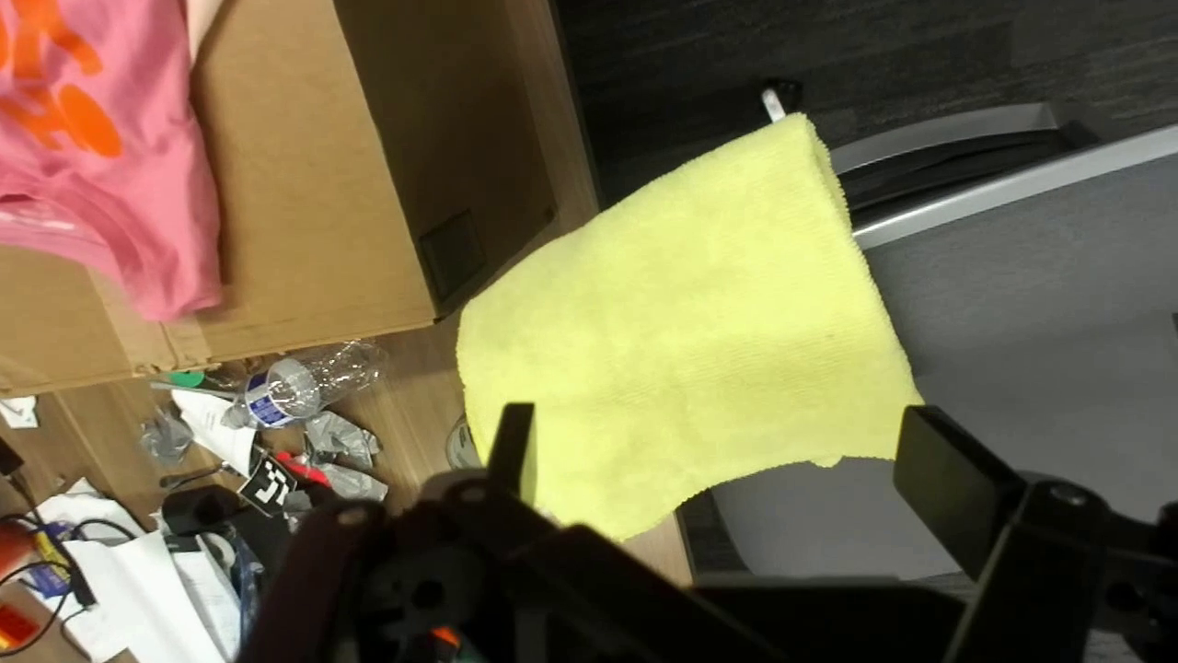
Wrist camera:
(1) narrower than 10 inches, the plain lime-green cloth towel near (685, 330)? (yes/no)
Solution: yes
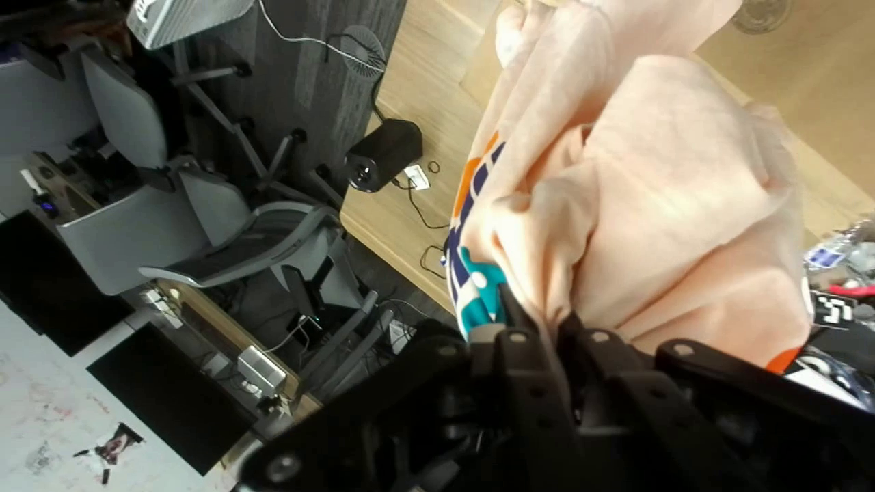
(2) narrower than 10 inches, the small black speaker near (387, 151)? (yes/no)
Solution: yes
